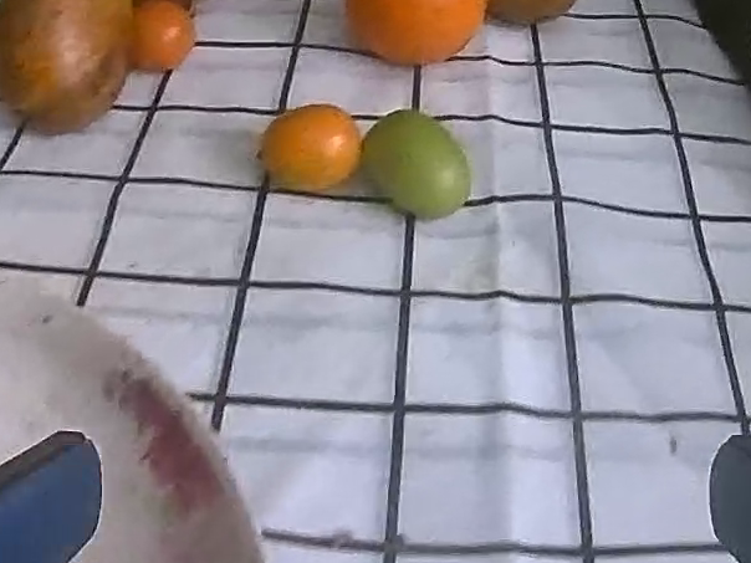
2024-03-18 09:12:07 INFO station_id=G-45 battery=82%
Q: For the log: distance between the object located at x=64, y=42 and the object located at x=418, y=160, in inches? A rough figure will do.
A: 5
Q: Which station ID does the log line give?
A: G-45
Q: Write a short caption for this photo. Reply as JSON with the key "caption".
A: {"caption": "Orange, green and brownish fruits seen from between a gripper's fingers"}
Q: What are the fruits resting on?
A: A white cloth with dark lines
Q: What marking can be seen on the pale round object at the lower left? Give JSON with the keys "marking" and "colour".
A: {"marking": "smeared patch", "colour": "dull red"}
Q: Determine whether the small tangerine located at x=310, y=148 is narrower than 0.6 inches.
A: no
